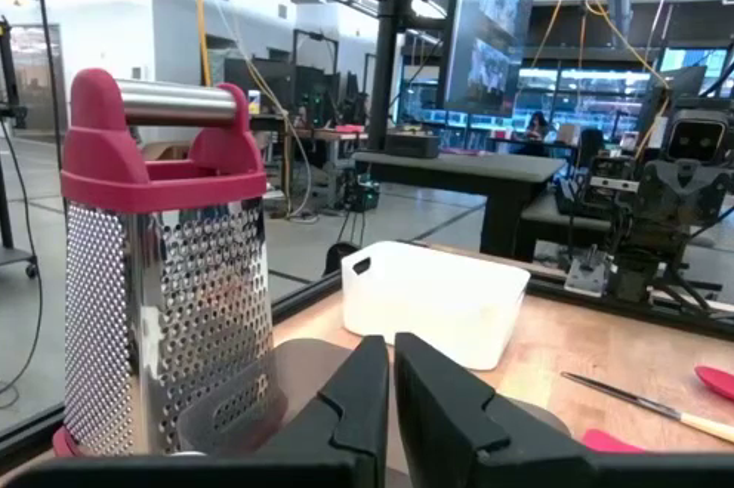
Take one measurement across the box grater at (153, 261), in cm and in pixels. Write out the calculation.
Physical size ≈ 12.1 cm
Endpoints: (67, 262), (266, 261)
Size in the image = √((266 - 67)² + (262 - 261)²) = 199 px
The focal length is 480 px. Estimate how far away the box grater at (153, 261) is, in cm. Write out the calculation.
Depth = focal length × physical size / size in the image = 480 × 12.1 / 199 = 29.2 cm
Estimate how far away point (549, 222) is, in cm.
101.8
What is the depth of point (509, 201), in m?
1.05
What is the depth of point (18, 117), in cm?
252.0
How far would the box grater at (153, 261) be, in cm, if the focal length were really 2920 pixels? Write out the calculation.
Depth = focal length × physical size / size in the image = 2920 × 12.1 / 199 = 177.5 cm
